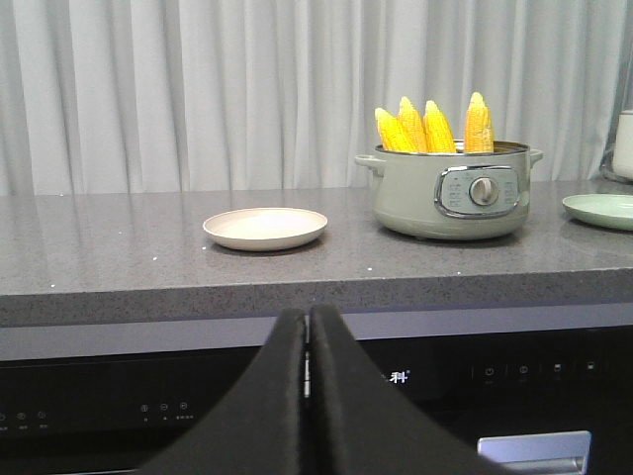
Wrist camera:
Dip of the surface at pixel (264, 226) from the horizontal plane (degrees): 5 degrees
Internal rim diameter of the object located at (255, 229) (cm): 18.3 centimetres
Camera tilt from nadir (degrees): 73 degrees
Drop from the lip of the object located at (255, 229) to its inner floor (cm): 2.1 centimetres
